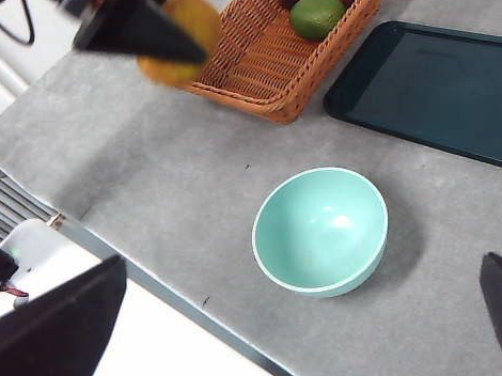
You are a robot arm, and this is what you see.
The separation between the fingertips and the dark tray at (468,94) measures 43 centimeters.
